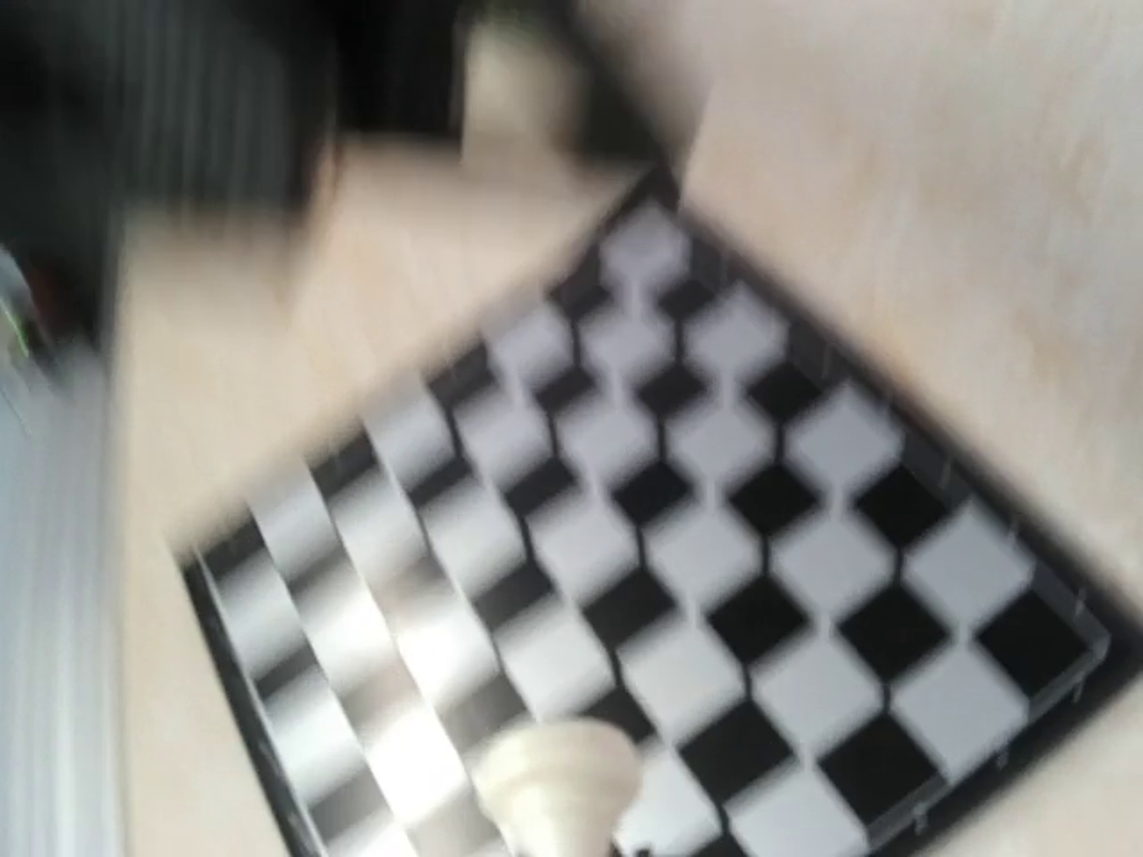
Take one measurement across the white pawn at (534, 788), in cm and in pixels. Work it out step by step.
Physical span ≈ 1.9 cm
Opposite edges: (475, 788), (638, 788)
Span in the image = 638 − 475 = 163 px
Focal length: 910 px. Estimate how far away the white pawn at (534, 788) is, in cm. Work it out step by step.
Depth = focal length × physical span / span in the image = 910 × 1.9 / 163 = 10.6 cm
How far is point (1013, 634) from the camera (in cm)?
26.2
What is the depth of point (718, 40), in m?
0.451
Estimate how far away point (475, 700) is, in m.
0.309
